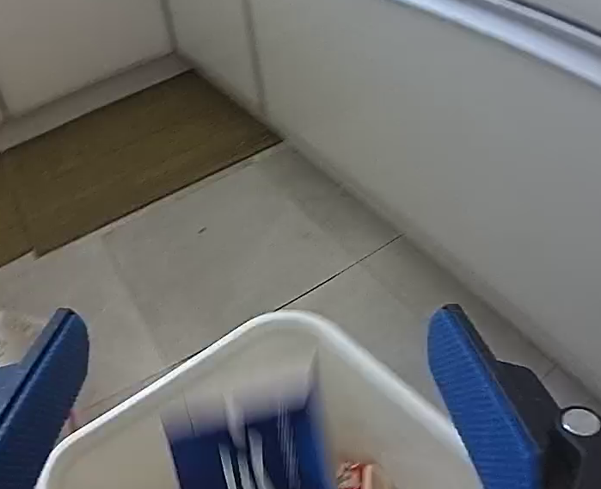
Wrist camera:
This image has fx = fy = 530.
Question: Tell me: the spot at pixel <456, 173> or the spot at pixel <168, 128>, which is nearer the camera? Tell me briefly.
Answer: Looks like the spot at pixel <456, 173>.

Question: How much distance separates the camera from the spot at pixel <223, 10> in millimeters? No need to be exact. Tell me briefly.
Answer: Approximately 805 mm.

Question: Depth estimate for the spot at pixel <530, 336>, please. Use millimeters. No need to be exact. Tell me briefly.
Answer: Approximately 547 mm.

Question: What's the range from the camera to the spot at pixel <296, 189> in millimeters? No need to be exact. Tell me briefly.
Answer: Maybe 860 mm.

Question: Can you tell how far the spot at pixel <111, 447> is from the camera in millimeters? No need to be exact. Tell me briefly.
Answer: Approximately 314 mm.

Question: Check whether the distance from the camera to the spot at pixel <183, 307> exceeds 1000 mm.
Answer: nope

